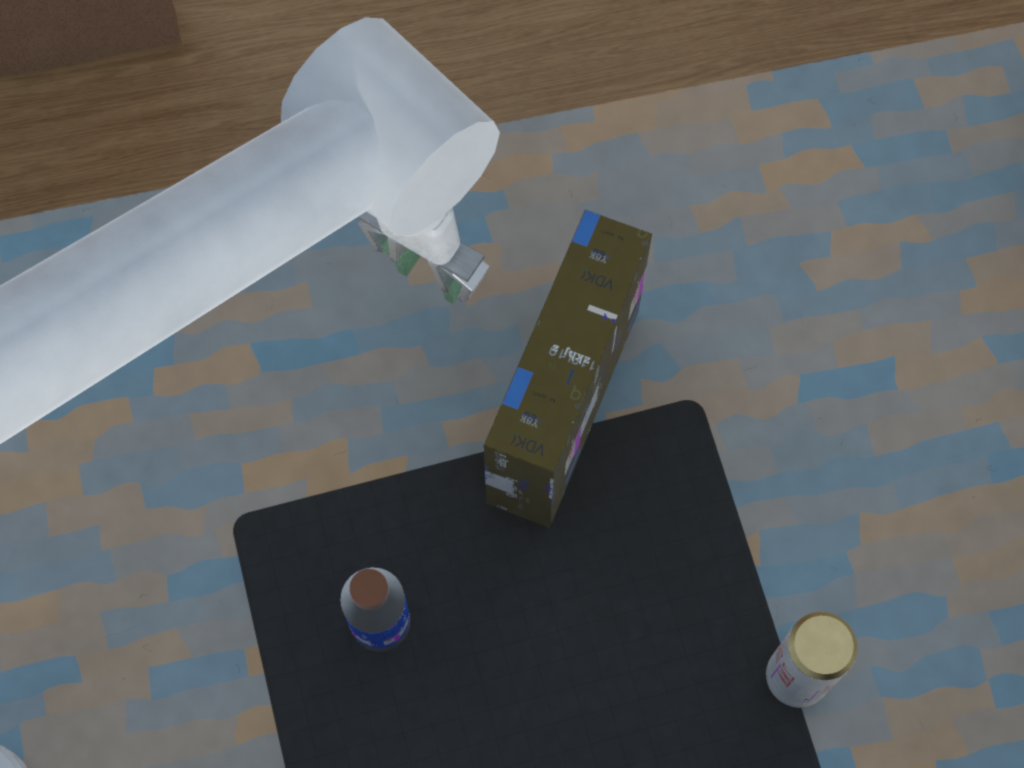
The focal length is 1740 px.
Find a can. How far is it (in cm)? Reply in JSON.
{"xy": [811, 659], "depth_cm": 132.6}
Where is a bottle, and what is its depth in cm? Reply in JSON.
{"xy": [375, 609], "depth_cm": 136.4}
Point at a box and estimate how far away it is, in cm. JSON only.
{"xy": [565, 368], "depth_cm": 137.3}
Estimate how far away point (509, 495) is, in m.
1.455
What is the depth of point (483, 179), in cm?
161.5
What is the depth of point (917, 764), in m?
1.433
